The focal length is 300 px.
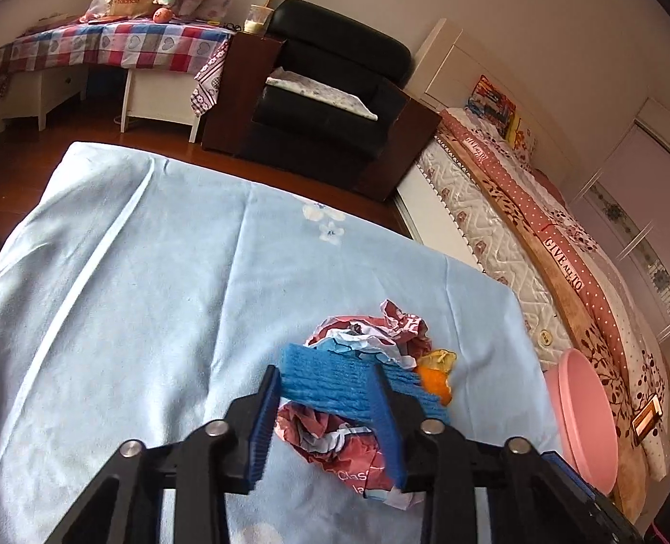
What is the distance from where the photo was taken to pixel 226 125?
3.384 ft

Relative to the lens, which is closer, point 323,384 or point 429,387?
point 323,384

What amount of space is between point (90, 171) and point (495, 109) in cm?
204.6

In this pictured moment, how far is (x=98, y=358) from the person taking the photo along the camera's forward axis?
0.11 metres

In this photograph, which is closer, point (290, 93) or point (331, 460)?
point (331, 460)

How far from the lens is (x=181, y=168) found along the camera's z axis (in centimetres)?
20.9

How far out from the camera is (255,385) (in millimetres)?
147

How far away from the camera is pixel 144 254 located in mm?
161

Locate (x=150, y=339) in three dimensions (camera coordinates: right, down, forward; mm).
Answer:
(-100, 34, 134)

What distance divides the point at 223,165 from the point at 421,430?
48.60 inches

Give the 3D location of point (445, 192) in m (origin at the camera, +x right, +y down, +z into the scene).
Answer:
(0.437, -0.321, 1.092)

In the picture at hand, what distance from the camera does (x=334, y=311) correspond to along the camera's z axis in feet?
0.67

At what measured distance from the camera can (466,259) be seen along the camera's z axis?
941 mm

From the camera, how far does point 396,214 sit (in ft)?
4.56

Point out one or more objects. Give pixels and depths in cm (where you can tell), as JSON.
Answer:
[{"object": "black armchair", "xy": [328, 102], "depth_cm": 102.2}, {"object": "blue-clothed table", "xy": [135, 285], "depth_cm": 14.7}, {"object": "orange peel", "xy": [433, 381], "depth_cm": 17.5}, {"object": "blue ribbed strip", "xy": [328, 381], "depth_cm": 13.3}, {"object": "pink bucket", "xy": [576, 419]}, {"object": "checked-cloth desk", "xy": [112, 40]}]

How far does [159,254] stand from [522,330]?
14.89 inches

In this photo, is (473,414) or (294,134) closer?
(473,414)
